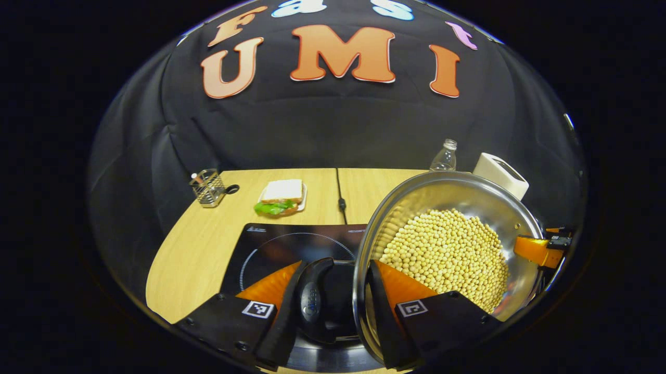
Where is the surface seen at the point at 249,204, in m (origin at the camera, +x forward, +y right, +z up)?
(0.359, -0.198, -0.045)

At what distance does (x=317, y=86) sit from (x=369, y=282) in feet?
1.654

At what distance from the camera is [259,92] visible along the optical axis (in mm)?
399

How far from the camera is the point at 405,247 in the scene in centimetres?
16.7

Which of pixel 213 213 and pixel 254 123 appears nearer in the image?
pixel 213 213

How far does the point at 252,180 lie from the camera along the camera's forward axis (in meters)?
0.451

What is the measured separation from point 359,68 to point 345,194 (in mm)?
394

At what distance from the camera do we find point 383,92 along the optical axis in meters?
0.390

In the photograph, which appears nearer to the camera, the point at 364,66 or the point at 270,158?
the point at 364,66

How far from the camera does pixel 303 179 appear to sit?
44.3 cm

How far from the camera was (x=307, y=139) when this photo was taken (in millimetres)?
514

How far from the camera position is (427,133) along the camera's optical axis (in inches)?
17.87

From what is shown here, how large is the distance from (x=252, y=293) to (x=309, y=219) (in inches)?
9.33

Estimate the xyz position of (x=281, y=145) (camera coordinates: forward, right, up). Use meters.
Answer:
(0.531, -0.175, 0.162)

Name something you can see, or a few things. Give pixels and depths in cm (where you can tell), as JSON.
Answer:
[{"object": "wire holder", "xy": [208, 187]}, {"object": "steel pot", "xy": [453, 182]}, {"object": "black induction cooktop", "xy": [270, 243]}, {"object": "plate", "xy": [302, 203], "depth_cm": 35.4}, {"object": "black cable", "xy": [341, 200]}]

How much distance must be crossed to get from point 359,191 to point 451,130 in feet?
1.352

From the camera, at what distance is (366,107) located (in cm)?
42.8
